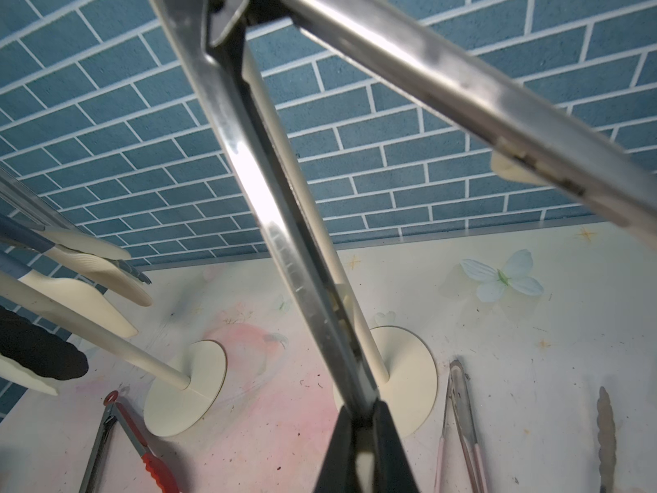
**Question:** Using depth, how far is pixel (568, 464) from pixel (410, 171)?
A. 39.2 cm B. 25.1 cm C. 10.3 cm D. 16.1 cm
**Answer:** A

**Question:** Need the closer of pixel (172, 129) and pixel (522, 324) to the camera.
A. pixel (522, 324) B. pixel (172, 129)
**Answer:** A

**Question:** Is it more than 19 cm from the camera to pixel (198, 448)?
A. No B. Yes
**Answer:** B

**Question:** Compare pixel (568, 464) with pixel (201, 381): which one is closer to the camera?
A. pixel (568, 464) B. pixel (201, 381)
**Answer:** A

